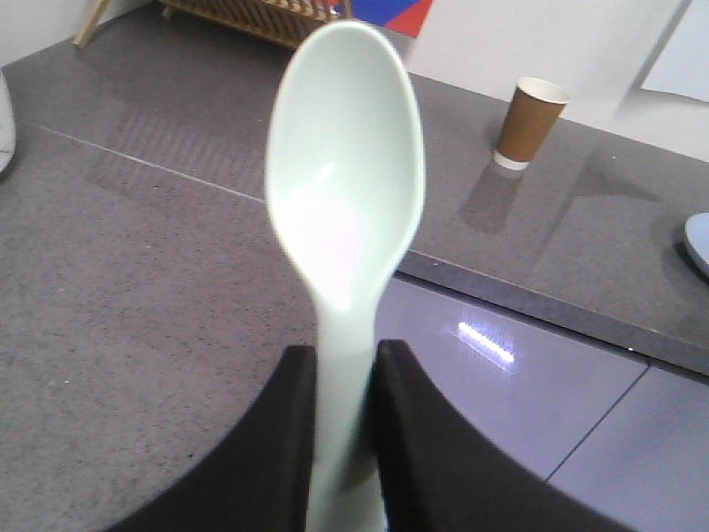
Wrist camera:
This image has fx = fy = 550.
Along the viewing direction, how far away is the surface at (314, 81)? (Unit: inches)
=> 5.6 inches.
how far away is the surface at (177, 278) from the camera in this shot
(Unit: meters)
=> 0.589 meters.
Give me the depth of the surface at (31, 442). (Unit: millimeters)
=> 426 millimeters.
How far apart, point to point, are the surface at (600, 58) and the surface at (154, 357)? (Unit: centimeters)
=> 99.4 centimeters.
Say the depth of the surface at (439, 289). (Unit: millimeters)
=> 739 millimeters.
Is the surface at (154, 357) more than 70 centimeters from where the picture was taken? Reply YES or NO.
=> NO.
